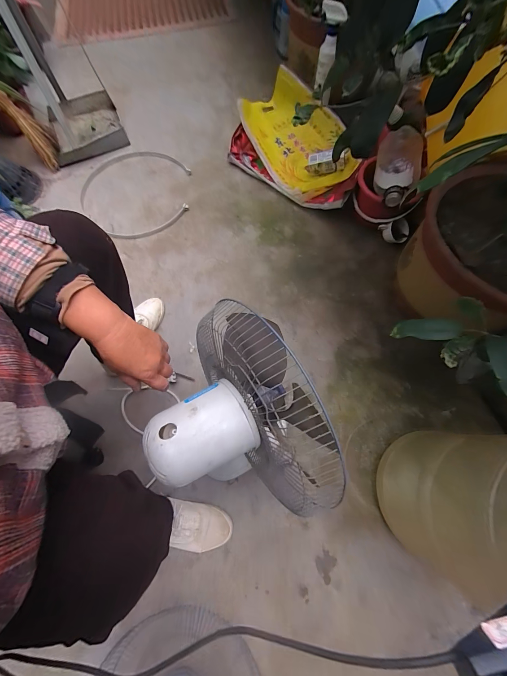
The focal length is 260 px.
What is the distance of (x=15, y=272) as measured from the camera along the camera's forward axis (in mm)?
303

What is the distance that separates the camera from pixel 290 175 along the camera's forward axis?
0.982 meters

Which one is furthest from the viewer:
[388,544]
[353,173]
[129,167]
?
[129,167]

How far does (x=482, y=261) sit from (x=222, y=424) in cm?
63.9

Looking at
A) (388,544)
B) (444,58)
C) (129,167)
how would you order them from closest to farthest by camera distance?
1. (444,58)
2. (388,544)
3. (129,167)

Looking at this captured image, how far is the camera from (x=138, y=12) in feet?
4.487

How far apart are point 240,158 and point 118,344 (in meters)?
0.939

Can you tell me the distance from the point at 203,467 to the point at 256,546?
0.435m

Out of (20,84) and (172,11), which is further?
(172,11)

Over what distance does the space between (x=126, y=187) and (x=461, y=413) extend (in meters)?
1.337

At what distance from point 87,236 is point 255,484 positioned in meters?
0.641

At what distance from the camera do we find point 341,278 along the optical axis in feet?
2.785

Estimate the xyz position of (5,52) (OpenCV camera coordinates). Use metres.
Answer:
(-0.823, -0.947, 0.874)

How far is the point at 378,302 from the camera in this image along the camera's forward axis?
32.23 inches

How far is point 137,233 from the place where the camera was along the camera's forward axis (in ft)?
3.060

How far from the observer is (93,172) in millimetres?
1018

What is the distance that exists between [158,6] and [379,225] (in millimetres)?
1637

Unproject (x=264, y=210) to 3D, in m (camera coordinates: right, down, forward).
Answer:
(0.039, -0.453, 0.940)

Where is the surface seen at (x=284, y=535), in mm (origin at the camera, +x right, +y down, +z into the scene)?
(73, 468, 624)

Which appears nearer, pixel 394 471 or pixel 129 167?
pixel 394 471

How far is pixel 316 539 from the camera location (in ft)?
2.034

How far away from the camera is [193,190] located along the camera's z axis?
100.0 centimetres

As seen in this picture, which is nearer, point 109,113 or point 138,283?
point 138,283
